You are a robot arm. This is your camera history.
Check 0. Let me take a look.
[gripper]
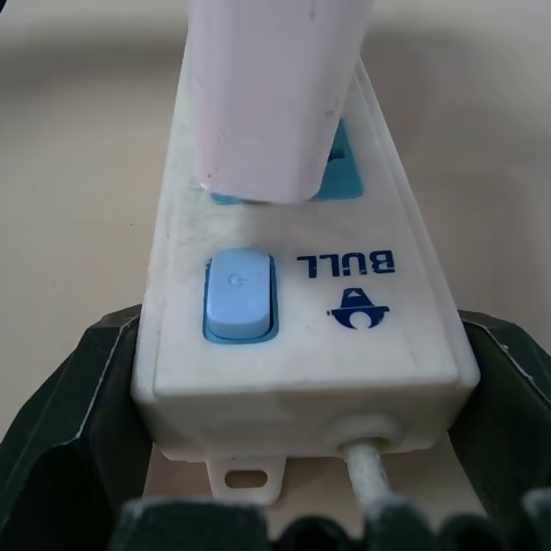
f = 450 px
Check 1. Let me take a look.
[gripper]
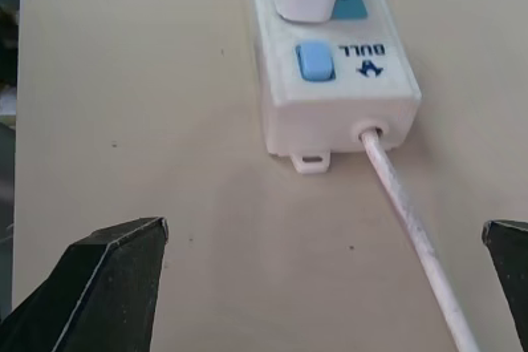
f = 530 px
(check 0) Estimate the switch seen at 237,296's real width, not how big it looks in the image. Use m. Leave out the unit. 0.011
